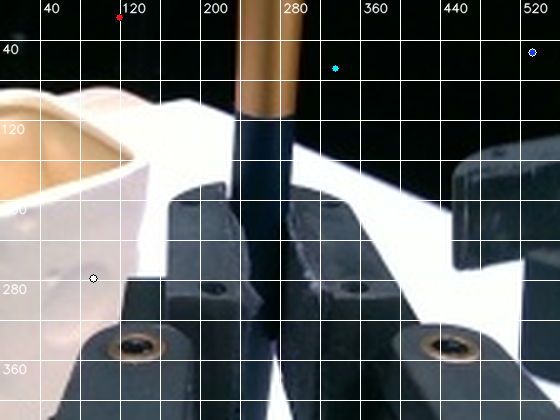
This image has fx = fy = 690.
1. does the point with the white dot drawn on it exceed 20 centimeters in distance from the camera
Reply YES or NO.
YES
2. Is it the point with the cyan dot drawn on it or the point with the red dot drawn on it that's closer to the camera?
point with the cyan dot drawn on it
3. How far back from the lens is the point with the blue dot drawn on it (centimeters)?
104
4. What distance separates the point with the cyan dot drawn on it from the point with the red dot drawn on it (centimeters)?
52
